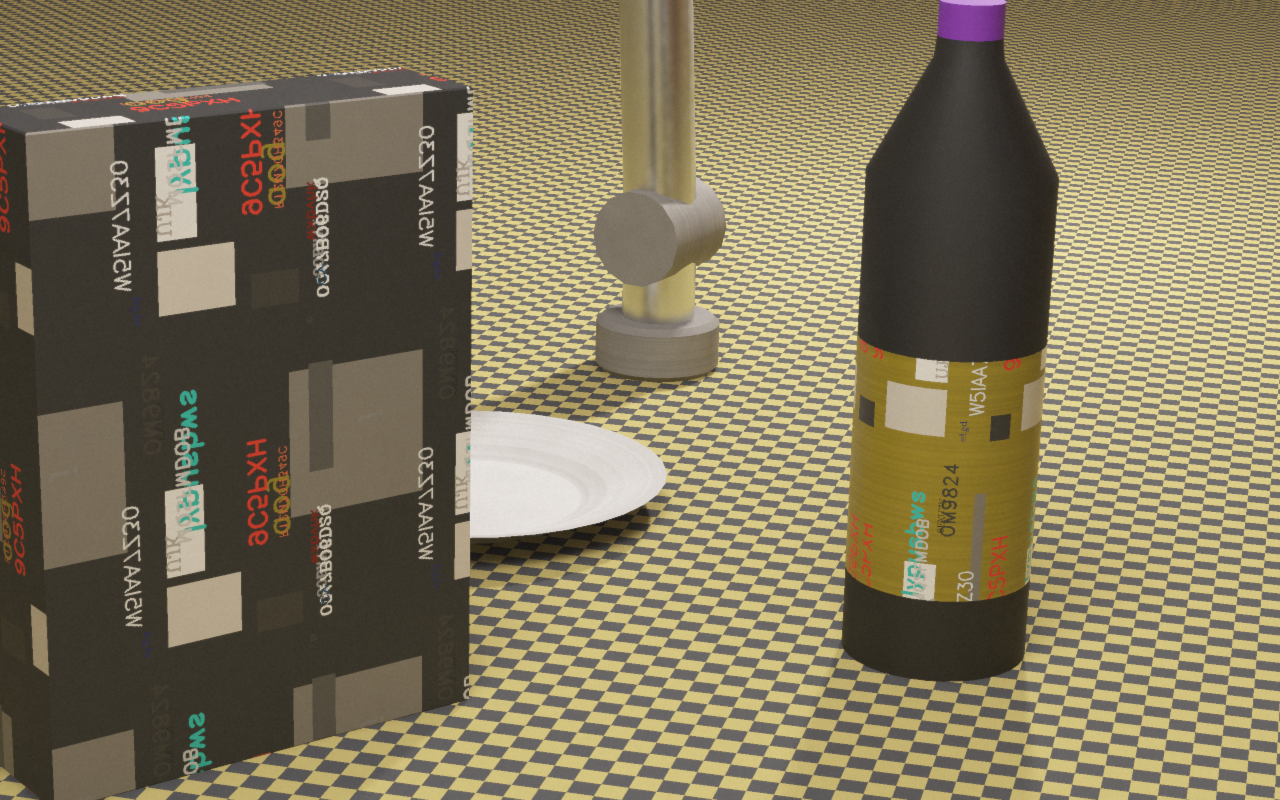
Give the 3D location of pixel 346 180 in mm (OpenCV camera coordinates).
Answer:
(-121, -90, 1077)

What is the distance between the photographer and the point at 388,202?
1.092 metres

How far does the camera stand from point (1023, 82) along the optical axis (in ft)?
9.174

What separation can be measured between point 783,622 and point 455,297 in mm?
268

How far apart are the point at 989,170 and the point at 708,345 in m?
0.546

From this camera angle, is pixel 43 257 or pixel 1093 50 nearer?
pixel 43 257

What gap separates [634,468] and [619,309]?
27.1 centimetres

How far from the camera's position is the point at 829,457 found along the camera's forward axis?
1539 millimetres

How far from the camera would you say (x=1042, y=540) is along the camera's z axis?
1.410 metres

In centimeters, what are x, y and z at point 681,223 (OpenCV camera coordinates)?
(2.6, -11.1, 165.2)

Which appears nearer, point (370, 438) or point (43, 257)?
point (43, 257)

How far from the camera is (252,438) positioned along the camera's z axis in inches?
42.52

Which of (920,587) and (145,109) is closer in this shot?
(145,109)

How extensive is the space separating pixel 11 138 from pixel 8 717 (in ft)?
0.824

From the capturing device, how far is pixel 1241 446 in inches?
62.22

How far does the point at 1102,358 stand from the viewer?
1.761 m

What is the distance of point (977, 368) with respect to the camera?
1.176 metres
